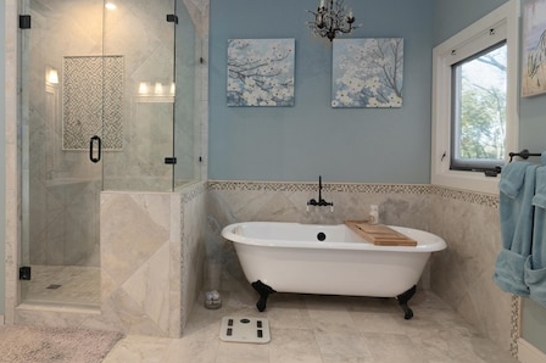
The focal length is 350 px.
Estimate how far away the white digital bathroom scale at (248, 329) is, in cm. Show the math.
Endpoints: (219, 329), (270, 332)
True size ~ 32.5 cm
Apparent size = sqrt((270 - 219)**2 + (332 - 329)**2) = 51 px
Distance from the camera = focal length * true size / apparent size = 350 * 32.5 / 51 = 223.0 cm
